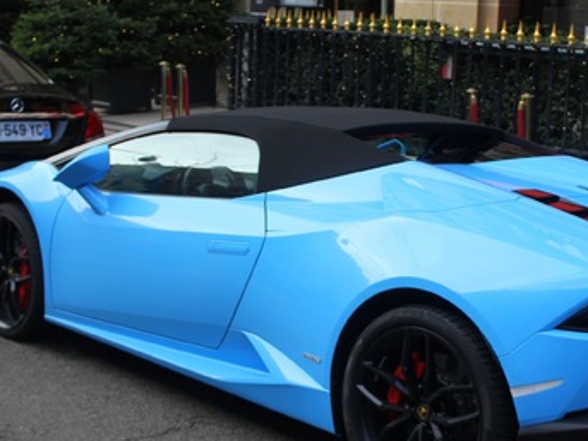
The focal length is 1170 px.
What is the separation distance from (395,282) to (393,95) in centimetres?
748

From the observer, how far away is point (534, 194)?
4.55 m

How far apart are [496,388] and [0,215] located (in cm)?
334

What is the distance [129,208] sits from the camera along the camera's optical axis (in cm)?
549

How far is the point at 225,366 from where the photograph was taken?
4913mm

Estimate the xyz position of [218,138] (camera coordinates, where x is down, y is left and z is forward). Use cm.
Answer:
(-37, 34, 534)

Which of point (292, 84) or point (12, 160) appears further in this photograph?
point (292, 84)

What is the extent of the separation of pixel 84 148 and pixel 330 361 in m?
2.20

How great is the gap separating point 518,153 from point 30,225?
2513 mm

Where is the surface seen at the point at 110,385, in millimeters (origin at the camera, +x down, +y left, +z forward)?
(786, 873, 5652)

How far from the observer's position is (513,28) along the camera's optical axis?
12995 mm

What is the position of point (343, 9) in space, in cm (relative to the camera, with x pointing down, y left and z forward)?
(-287, -68, 1598)

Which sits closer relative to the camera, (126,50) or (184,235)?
(184,235)

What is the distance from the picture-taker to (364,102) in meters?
11.8

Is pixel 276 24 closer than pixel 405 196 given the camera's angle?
No

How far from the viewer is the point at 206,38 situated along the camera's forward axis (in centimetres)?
1568

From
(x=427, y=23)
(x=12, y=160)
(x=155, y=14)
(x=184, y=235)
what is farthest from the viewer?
(x=155, y=14)

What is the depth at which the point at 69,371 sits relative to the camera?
584 centimetres

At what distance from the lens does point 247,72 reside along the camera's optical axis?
13.2 m

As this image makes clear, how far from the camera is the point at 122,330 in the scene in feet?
18.1

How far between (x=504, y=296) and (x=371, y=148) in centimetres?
122

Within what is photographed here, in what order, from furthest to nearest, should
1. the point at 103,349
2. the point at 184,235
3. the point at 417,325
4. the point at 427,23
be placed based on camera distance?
the point at 427,23 → the point at 103,349 → the point at 184,235 → the point at 417,325

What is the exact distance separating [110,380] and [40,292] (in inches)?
25.3
